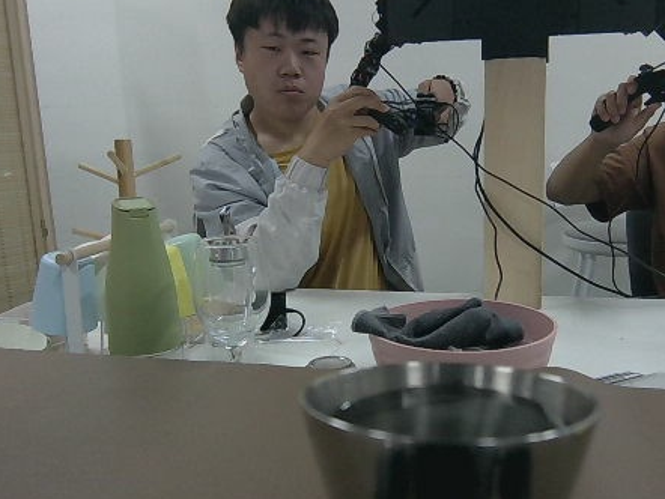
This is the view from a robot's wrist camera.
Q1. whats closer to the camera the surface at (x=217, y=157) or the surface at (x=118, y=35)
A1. the surface at (x=217, y=157)

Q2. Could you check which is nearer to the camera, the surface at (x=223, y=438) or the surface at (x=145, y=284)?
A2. the surface at (x=223, y=438)

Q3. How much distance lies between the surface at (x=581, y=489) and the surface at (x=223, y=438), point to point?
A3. 22.6 cm

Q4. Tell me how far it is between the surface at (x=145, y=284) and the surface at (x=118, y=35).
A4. 213.1 cm

